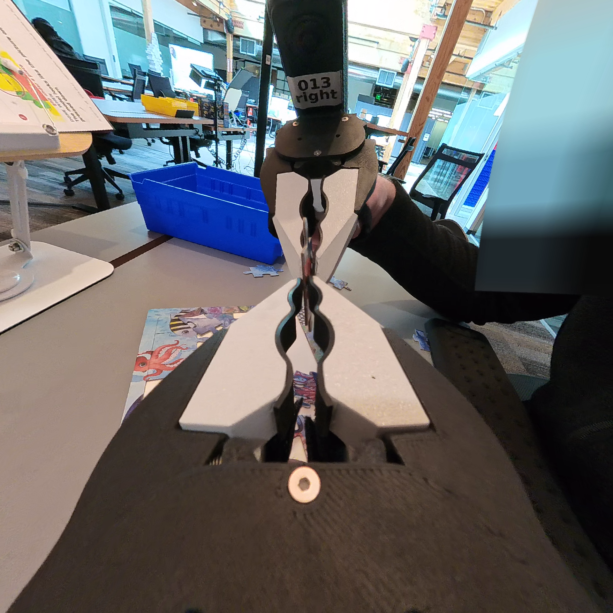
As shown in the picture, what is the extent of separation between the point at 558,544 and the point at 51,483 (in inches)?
15.12

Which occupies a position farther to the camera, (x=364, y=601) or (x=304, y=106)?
(x=304, y=106)

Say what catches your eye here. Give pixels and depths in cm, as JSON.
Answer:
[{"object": "blue bin", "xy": [199, 212], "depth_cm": 46.1}]

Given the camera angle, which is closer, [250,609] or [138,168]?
[250,609]

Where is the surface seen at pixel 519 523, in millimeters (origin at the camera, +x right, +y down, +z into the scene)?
(39, 40, 47)

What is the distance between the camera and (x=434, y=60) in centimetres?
290.6

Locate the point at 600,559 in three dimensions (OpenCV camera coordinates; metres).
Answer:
(0.226, 0.194, 0.197)

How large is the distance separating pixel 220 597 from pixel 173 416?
0.125 feet

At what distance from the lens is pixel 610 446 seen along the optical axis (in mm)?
208

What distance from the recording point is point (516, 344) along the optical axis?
5.906 ft

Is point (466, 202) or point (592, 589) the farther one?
point (466, 202)

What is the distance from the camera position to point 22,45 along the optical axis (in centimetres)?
30.8

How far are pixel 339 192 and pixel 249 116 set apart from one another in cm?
577.2

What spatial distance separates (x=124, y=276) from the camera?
1.271 ft

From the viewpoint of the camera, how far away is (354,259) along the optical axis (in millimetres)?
597

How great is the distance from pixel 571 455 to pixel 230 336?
0.32 m

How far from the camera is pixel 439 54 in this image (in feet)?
9.41

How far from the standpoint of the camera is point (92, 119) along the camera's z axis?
1.149ft
